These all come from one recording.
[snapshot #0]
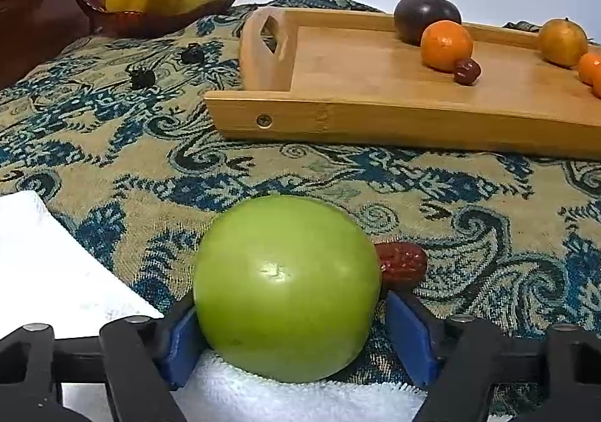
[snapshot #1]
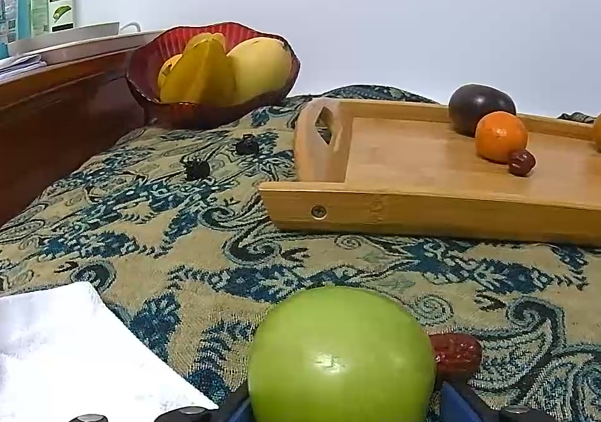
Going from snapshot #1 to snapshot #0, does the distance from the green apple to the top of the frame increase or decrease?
Decrease
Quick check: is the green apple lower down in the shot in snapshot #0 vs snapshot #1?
No
